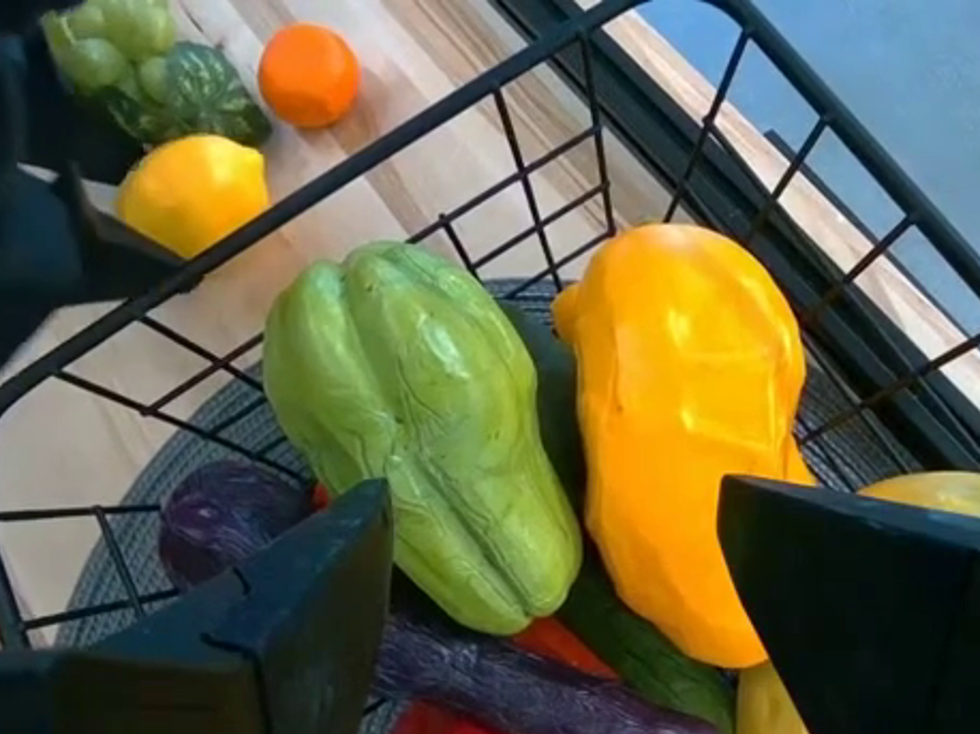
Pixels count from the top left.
Does hugging the right side of the frame give less or more clearance from the yellow pepper located at [685, 431] than hugging the left side? less
If a sheet slid horizontally across the camera's lens and covered the purple eggplant before the yellow pepper located at [685, 431], which side did it come in from, right or left? left
Which way must the camera pan, right or left, for the purple eggplant to leave the frame without ever passing the middle? right
